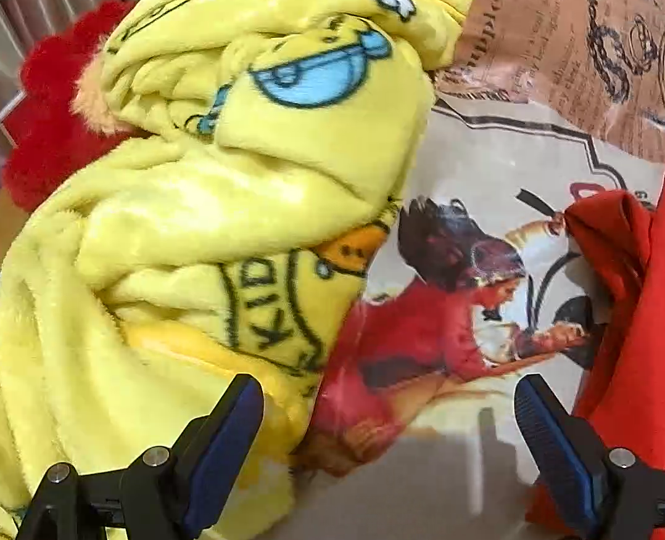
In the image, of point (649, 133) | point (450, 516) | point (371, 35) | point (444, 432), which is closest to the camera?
point (450, 516)

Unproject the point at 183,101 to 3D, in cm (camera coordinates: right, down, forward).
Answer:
(-10.0, -10.8, 21.6)

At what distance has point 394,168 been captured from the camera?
16.6 cm

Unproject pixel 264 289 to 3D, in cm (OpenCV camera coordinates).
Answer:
(-2.5, 0.7, 13.7)

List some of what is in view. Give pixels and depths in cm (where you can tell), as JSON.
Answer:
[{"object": "bunched sleeve", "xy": [615, 247]}, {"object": "yellow blanket", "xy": [190, 204], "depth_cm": 14.6}]

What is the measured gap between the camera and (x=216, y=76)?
20.3 cm

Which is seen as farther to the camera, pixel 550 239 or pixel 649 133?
pixel 649 133

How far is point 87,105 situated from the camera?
0.741ft

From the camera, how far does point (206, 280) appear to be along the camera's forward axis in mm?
134

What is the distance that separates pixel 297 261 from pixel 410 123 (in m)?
0.09

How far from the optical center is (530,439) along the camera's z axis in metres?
0.09

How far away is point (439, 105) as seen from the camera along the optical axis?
24.6 centimetres

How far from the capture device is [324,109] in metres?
0.15

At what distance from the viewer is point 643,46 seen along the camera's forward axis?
0.717 feet

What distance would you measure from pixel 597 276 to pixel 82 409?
0.862 feet

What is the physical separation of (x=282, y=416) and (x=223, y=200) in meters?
0.09

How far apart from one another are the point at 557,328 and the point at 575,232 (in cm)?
6.6

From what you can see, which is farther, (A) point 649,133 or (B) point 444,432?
(A) point 649,133
